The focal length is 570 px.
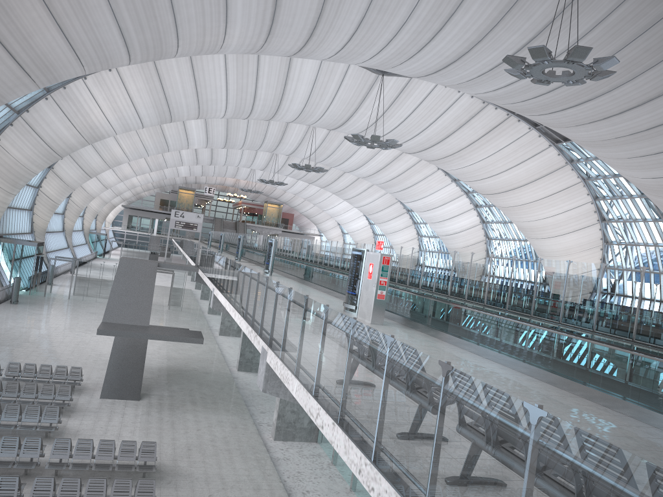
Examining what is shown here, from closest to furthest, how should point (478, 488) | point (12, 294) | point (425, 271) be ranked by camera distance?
point (478, 488), point (425, 271), point (12, 294)

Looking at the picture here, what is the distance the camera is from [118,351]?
2454 cm

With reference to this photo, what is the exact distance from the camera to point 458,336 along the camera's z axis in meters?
12.8

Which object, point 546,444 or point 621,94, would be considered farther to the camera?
point 621,94

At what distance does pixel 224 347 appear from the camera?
3517 centimetres

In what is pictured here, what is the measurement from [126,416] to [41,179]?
4166 cm

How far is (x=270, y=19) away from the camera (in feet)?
81.2

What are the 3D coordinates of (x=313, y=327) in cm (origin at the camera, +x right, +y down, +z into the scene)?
(-22, 96, 699)

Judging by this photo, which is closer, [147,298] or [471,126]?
[147,298]

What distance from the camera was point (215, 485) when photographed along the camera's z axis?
15387 mm

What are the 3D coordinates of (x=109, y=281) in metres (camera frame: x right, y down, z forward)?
(-17.67, 2.66, 45.76)

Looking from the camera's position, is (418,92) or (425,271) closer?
(425,271)

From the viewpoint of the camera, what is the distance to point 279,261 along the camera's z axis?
32826 mm

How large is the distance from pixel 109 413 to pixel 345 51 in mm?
19707

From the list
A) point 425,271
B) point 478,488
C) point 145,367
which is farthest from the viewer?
point 145,367

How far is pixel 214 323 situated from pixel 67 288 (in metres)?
16.3

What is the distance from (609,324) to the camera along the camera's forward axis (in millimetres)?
10682

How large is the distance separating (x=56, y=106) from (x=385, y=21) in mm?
22925

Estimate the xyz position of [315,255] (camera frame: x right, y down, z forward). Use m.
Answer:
(-0.86, 0.37, 31.28)

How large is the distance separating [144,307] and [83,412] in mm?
4611

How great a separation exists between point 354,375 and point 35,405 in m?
15.1

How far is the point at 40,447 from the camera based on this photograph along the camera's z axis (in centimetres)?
1459

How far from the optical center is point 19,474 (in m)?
14.4
